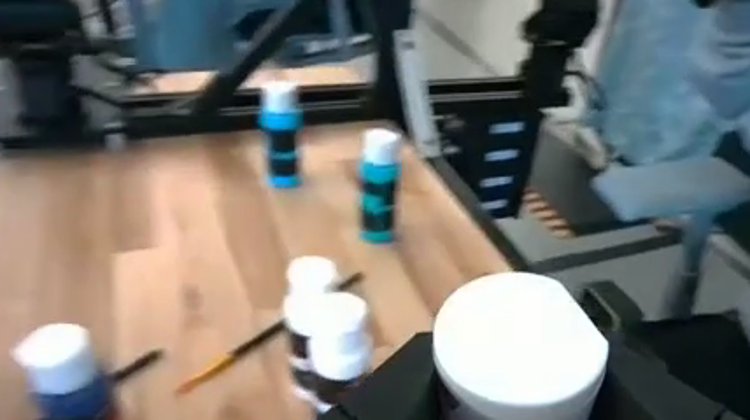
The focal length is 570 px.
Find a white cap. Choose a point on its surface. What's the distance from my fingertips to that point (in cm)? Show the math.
Where the fingertips would meet: pixel (513, 371), depth ≈ 11.0 cm
White cap: pixel (55, 356), depth ≈ 25.9 cm
Forward = object depth − fingertip depth = 25.9 − 11.0 = 14.9 cm
Right of the fingertips ≈ -19.7 cm
Down from the fingertips ≈ 2.0 cm
Total distance = √(forward² + right² + down²) = √(14.9² + (-19.7)² + 2.0²) = 24.8 cm
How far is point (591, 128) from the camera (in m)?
2.50
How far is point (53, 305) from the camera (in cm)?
41.2
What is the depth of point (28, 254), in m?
0.45
